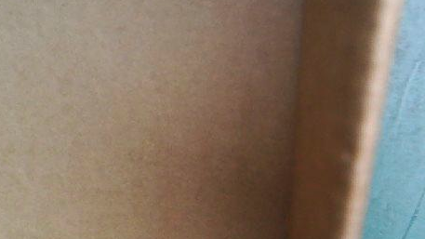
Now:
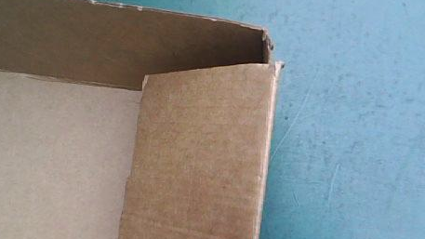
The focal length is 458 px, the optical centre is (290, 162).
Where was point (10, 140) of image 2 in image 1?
out of view
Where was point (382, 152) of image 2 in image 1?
out of view
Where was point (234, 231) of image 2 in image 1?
moved
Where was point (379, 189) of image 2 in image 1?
out of view
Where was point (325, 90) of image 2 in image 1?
out of view
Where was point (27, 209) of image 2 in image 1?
out of view
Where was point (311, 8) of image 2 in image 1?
out of view
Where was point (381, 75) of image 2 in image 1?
out of view
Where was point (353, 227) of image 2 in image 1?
out of view
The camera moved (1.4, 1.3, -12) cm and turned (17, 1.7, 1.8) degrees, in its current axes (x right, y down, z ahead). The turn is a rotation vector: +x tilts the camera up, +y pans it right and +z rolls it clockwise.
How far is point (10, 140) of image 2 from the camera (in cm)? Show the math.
Match in image 1: out of view, so can't triangulate
Depth ~ 30.9 cm
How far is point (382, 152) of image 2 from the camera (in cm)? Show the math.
Match in image 1: out of view, so can't triangulate
Depth ~ 31.7 cm
